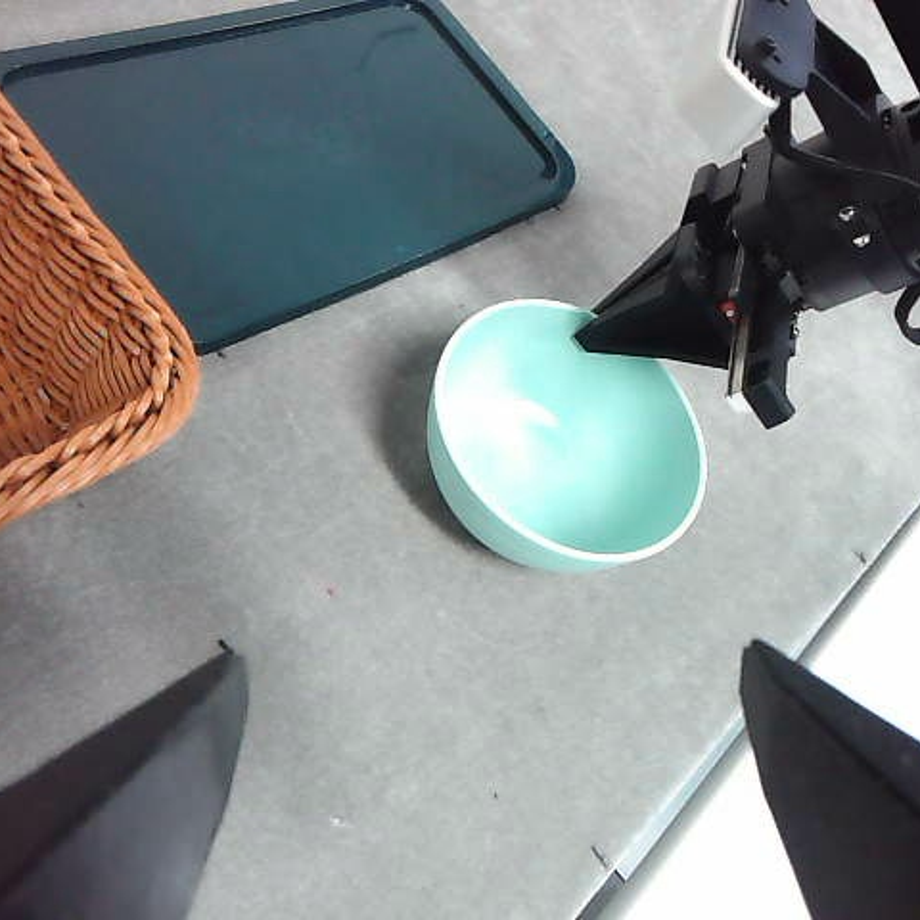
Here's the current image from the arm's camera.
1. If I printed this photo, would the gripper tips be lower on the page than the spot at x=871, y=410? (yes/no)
Yes
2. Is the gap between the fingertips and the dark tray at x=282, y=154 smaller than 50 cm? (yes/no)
Yes
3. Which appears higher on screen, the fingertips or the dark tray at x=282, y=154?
The dark tray at x=282, y=154
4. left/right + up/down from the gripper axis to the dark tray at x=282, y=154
Left: 10.4 cm and up: 6.2 cm
